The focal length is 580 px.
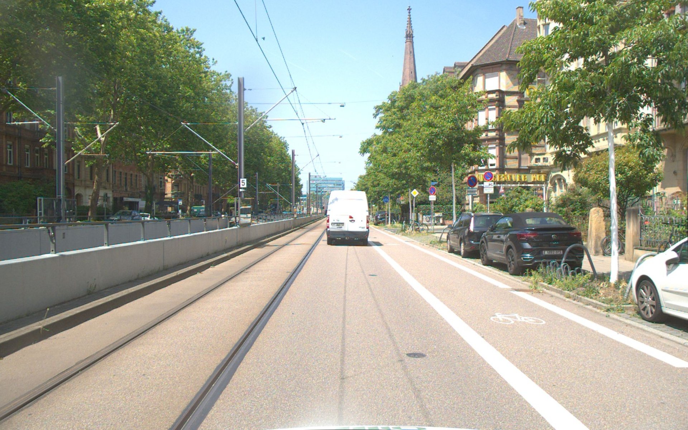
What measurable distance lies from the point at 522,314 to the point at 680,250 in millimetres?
2411

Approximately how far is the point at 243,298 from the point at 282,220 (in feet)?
110

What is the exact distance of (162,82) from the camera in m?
46.7

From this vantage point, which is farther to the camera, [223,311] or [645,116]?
[645,116]

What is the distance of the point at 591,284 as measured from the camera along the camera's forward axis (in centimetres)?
1076

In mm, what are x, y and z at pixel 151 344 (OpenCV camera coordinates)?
(-2320, 1481, 6761)

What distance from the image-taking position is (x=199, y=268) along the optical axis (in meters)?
14.9

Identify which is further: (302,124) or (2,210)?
(2,210)

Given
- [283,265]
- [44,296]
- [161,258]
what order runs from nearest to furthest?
[44,296] < [161,258] < [283,265]

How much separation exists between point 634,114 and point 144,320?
10.2 metres

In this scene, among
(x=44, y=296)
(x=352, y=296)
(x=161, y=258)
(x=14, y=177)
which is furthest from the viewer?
(x=14, y=177)

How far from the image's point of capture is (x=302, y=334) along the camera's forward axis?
24.2 feet

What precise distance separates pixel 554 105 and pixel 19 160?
6006 cm

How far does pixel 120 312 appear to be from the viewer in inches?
355

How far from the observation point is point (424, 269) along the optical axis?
16.2 m

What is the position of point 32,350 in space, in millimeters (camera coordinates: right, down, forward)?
(-3565, 1495, 6505)

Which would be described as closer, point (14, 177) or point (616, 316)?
point (616, 316)

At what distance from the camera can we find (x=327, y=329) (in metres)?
7.79

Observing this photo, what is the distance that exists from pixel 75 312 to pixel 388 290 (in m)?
5.80

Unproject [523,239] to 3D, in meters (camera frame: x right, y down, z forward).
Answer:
(4.32, 0.67, 14.38)

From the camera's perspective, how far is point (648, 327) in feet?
26.6

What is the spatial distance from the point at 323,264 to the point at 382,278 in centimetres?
403

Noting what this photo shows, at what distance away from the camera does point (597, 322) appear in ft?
27.9
